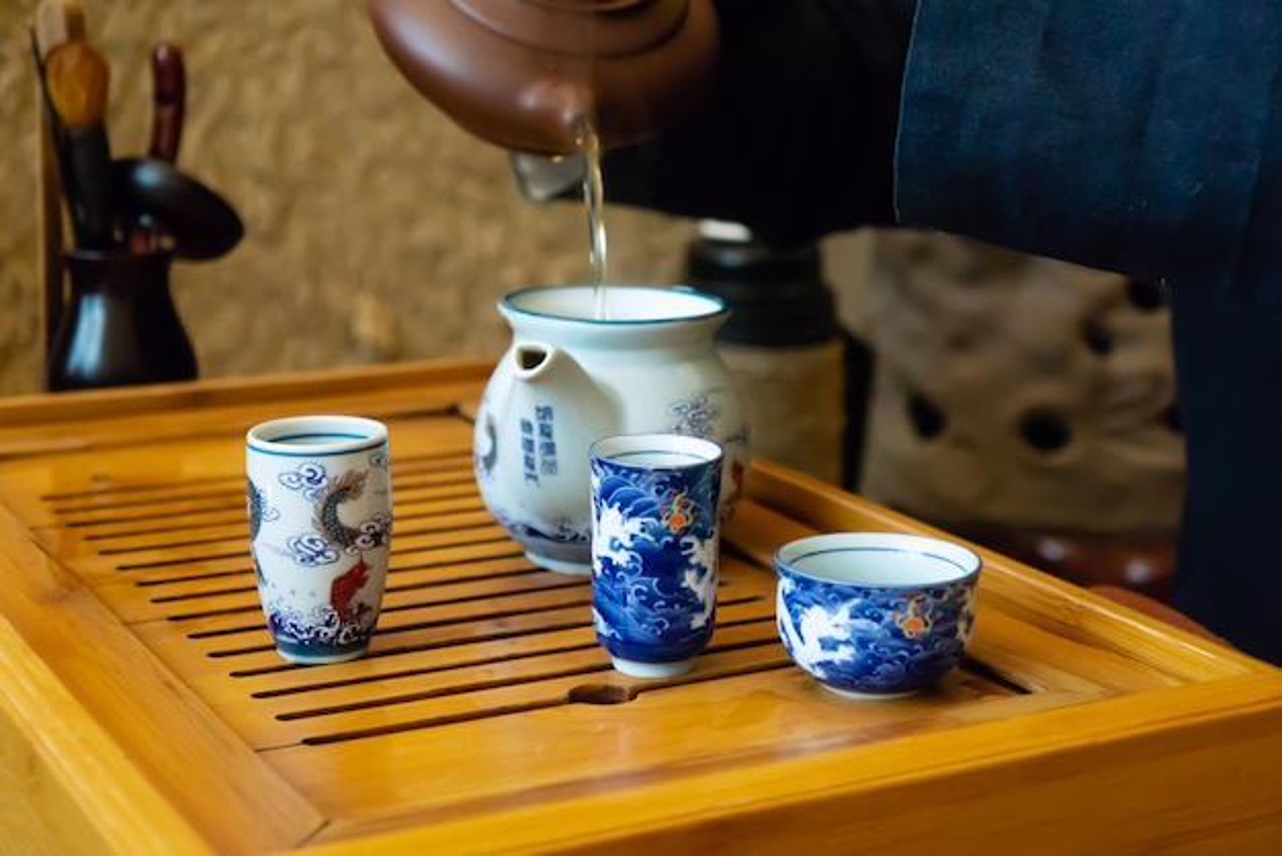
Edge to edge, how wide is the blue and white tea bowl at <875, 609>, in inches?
approx. 1.9 inches
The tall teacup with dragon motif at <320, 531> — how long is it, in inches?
approx. 2.5 inches
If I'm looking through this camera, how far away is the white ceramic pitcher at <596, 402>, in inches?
approx. 29.6 inches
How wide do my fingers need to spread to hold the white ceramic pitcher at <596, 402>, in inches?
approx. 3.5 inches
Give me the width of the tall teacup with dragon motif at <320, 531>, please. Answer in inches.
approx. 1.4 inches
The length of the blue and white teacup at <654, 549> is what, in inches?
approx. 2.4 inches
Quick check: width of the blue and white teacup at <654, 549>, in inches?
approx. 1.3 inches
